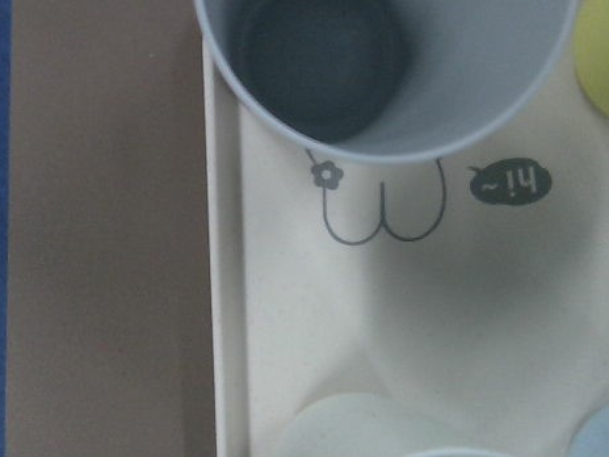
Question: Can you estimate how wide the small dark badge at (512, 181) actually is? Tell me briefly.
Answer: 0.016 metres

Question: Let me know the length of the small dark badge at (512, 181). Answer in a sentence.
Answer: That's around 0.028 metres.

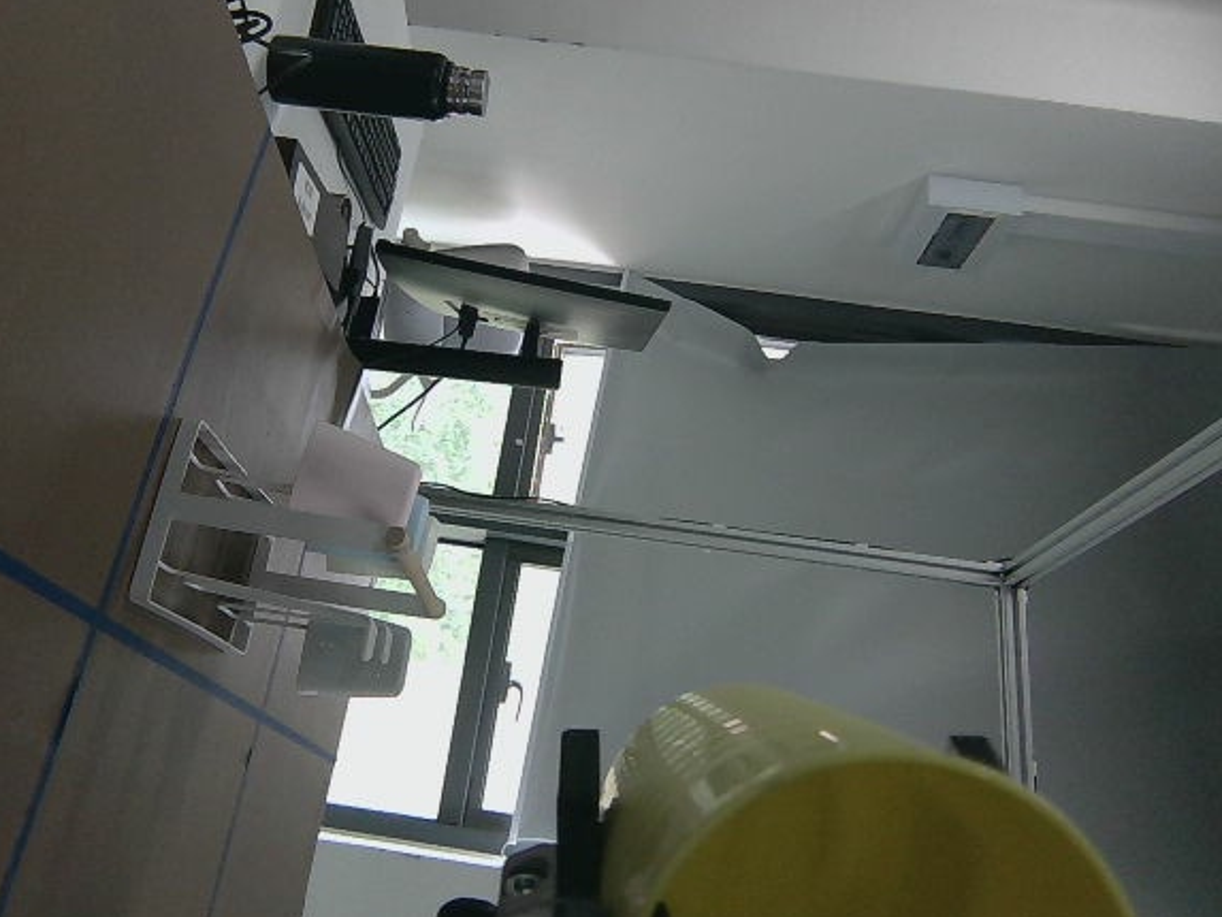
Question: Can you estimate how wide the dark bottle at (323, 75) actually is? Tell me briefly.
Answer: 0.068 metres

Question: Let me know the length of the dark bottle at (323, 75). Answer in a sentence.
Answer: That's around 0.228 metres.

